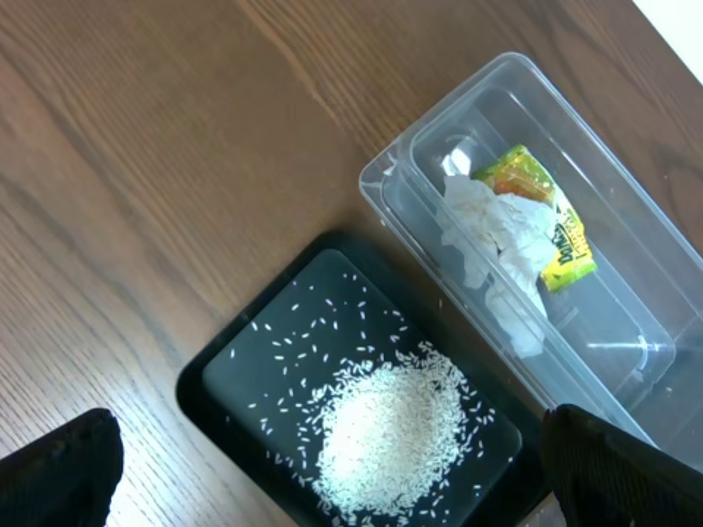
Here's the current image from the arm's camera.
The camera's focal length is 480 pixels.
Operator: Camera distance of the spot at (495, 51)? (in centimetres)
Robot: It's roughly 47.7 cm from the lens.
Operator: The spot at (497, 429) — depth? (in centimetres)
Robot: That's 42.2 cm.
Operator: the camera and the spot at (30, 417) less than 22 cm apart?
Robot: no
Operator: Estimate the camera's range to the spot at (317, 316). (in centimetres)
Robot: Estimated at 40.4 cm.
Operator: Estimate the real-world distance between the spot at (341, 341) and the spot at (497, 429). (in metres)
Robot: I get 0.158 m.
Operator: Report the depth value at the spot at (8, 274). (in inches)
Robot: 14.3 in or so.
